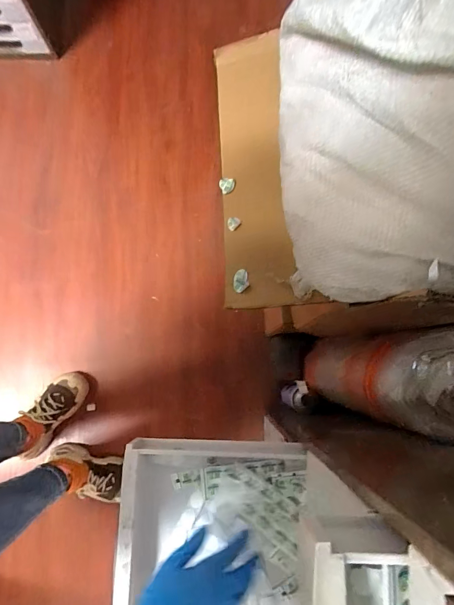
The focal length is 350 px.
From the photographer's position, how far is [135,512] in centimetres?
49.8

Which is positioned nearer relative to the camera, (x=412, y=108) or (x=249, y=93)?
(x=412, y=108)

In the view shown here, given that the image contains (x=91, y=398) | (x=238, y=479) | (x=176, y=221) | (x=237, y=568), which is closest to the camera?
(x=237, y=568)

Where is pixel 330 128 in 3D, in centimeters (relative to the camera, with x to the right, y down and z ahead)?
(10.2, -17.1, 34.0)

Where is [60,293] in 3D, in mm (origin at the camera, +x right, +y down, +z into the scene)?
(-538, -29, 1115)

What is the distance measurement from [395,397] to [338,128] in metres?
0.337

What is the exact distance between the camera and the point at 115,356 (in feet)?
3.404

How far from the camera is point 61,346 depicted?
106.2 cm

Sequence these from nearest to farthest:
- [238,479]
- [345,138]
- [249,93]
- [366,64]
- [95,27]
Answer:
[366,64]
[345,138]
[238,479]
[249,93]
[95,27]

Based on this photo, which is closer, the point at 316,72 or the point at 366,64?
the point at 366,64

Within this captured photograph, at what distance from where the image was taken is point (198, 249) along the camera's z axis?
1.038 meters

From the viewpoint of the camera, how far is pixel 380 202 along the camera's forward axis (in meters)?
0.320

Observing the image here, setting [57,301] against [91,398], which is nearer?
[91,398]

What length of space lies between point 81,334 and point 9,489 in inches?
17.78

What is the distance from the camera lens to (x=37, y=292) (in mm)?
1156

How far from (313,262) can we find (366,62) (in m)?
0.181

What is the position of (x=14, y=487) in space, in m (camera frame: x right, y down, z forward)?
(-0.444, 0.386, 0.722)

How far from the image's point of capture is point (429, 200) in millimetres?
281

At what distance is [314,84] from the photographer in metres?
0.355

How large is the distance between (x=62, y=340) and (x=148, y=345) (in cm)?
27.4

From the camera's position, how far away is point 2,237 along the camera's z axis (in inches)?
48.06

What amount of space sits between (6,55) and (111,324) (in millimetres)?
1006

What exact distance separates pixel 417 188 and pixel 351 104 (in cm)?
10.1
